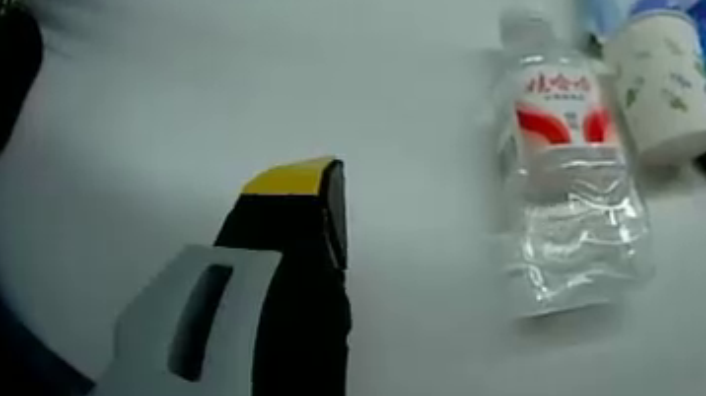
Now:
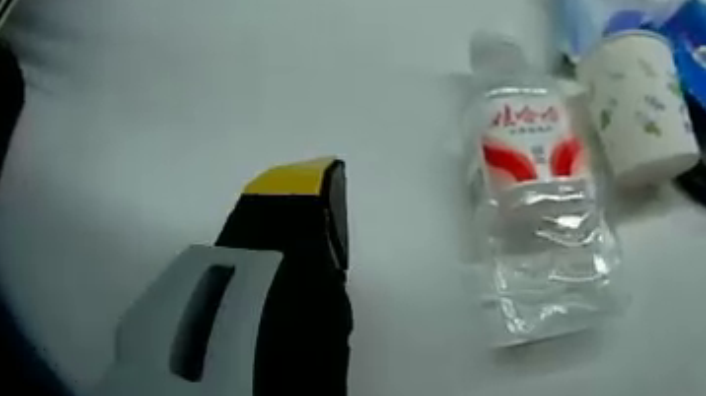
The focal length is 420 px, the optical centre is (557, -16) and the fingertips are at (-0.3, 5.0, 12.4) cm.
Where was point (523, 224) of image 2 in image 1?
[554, 191]
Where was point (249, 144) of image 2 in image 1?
[271, 118]
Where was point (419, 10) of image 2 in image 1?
out of view
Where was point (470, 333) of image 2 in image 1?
[495, 304]
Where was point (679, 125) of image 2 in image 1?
[704, 102]
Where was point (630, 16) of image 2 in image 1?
[655, 0]
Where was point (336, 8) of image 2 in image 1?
out of view
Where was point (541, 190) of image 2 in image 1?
[574, 154]
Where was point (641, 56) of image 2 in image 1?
[668, 35]
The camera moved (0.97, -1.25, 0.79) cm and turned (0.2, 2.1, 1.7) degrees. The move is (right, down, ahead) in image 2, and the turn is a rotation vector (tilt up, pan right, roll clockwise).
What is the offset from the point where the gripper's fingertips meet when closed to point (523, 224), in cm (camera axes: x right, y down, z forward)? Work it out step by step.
In image 1: (554, 191)
Lens distortion: too large to triangulate
Estimated depth ≈ 14.8 cm
Right of the camera ≈ -1.3 cm
Down from the camera ≈ 9.6 cm
Offset = (right, down, depth) - fingertips = (-1.3, 9.6, 14.8) - (-0.3, 5.0, 12.4) = (-1.0, 4.6, 2.4) cm
Is that point where the fingertips would close? no
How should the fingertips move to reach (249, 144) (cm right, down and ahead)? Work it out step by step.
In image 1: (271, 118)
Lens distortion: too large to triangulate
Estimated depth ≈ 16.1 cm
Right of the camera ≈ -15.9 cm
Down from the camera ≈ 8.3 cm
Offset = (right, down, depth) - fingertips = (-15.9, 8.3, 16.1) - (-0.3, 5.0, 12.4) = (-15.6, 3.3, 3.7) cm
Is that point where the fingertips would close? no
